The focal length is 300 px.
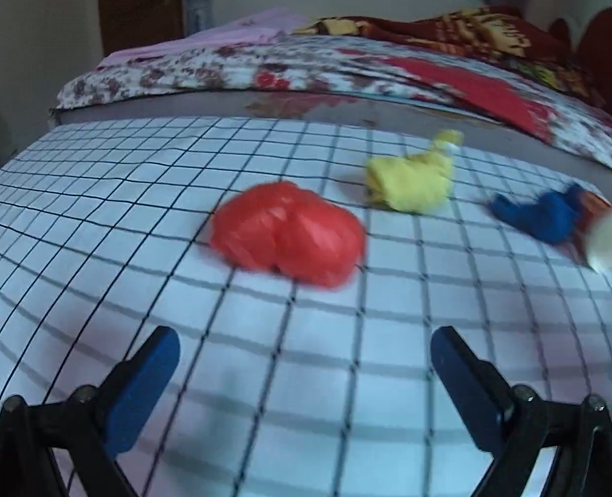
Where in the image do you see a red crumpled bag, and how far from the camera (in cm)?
(287, 233), 18.1 cm

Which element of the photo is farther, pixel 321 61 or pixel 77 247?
pixel 321 61

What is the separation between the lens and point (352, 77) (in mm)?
424

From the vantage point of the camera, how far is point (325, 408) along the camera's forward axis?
14.1cm

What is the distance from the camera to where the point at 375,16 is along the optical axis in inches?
53.10

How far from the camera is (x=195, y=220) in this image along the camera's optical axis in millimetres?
249

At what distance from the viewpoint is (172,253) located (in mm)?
218

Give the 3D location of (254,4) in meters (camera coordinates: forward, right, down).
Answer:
(1.398, -0.313, -1.511)

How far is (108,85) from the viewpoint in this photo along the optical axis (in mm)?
475

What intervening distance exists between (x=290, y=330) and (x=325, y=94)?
395mm

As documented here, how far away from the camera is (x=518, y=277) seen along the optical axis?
8.04 inches

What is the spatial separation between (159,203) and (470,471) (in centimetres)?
32.0

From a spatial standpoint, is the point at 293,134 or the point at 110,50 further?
the point at 110,50

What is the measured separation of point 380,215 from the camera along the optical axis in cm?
25.9

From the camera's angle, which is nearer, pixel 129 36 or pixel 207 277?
pixel 207 277

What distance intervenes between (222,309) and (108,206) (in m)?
0.19

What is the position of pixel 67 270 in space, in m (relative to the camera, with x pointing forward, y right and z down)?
(0.197, -0.202, 0.020)

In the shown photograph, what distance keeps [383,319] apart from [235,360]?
9.3 cm
